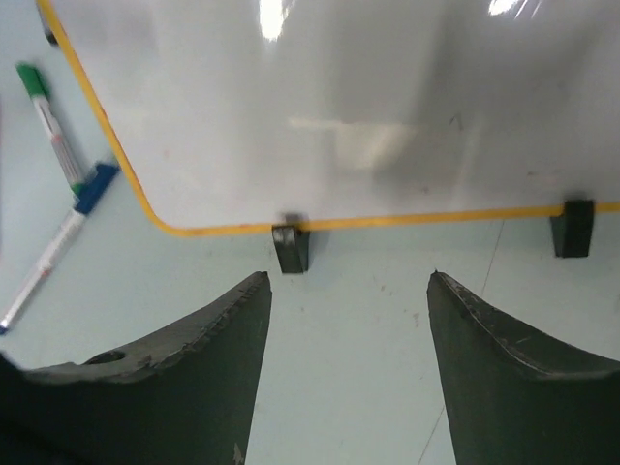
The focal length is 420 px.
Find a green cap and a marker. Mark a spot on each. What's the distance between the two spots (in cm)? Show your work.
Green cap: at (29, 75), depth ~ 33.6 cm
Marker: at (107, 170), depth ~ 29.8 cm
Offset across the image ~ 12.0 cm
Depth offset = 33.6 - 29.8 = 3.8 cm
Straight-line distance = sqrt(offset across the image**2 + depth offset**2) = sqrt(12.0**2 + 3.8**2) = 12.6 cm
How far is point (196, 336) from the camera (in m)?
0.09
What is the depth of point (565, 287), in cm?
22.1
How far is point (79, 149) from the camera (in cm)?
31.8
